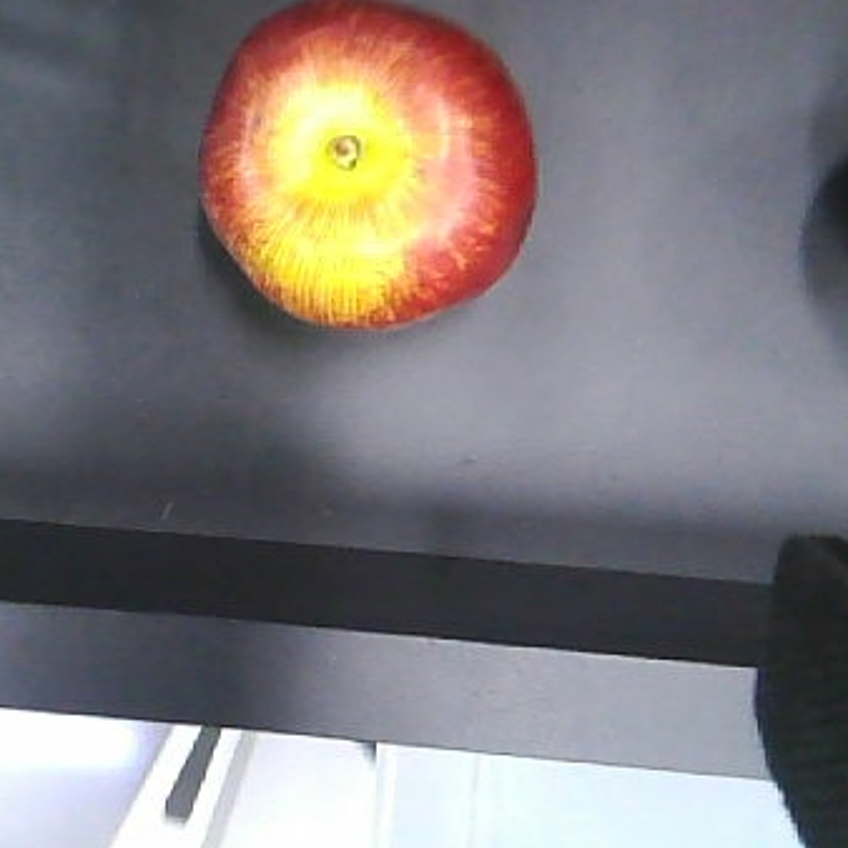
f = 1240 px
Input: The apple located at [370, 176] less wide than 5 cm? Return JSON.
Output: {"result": false}
